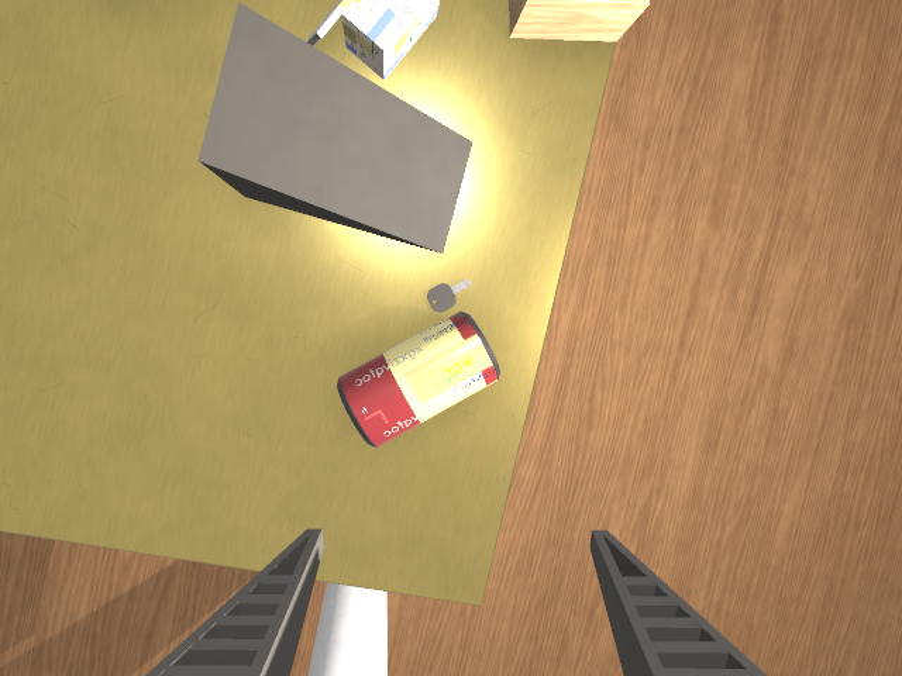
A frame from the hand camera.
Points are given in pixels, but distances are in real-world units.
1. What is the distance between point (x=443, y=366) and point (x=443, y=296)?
About 0.084 metres
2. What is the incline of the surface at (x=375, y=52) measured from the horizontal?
About 89 degrees
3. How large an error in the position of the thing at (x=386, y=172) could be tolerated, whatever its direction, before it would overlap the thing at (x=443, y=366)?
About 0.058 metres
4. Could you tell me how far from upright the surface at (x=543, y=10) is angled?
About 0 degrees
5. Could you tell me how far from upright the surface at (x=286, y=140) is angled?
About 57 degrees
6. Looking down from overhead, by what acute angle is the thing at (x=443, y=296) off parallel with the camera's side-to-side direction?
About 30 degrees
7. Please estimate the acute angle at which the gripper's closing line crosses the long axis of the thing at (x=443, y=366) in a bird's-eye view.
About 28 degrees
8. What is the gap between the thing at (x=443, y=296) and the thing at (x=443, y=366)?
About 0.015 metres
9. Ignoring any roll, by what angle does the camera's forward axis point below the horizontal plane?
About 82 degrees
